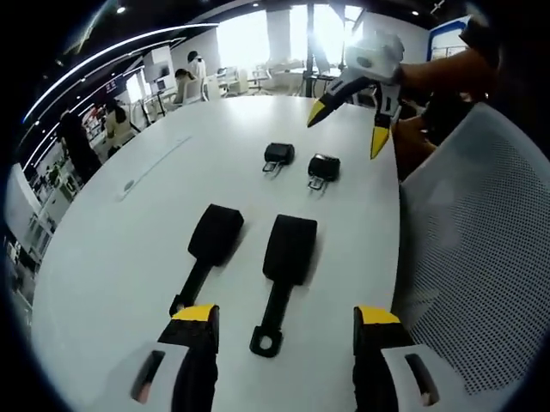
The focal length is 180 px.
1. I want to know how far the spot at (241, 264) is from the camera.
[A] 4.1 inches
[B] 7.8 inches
[B]
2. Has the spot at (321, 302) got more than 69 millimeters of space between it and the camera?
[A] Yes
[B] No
[A]
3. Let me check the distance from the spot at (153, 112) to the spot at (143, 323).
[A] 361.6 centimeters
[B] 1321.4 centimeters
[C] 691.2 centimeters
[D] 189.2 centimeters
[A]
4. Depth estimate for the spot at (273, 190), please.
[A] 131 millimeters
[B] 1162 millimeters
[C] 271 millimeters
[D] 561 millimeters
[C]
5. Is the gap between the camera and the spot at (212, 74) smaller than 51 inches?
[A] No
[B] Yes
[A]
